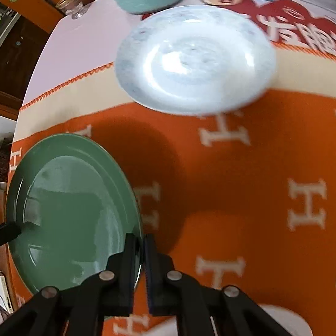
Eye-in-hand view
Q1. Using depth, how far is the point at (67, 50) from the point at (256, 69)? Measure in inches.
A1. 13.2 in.

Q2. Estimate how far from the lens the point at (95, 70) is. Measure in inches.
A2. 9.4 in.

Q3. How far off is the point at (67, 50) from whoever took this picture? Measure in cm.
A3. 27.9 cm.

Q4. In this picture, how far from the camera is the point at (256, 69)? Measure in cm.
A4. 16.0 cm.

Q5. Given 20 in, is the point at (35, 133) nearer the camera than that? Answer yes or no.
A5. Yes.

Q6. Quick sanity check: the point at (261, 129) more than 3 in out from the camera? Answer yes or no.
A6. Yes.

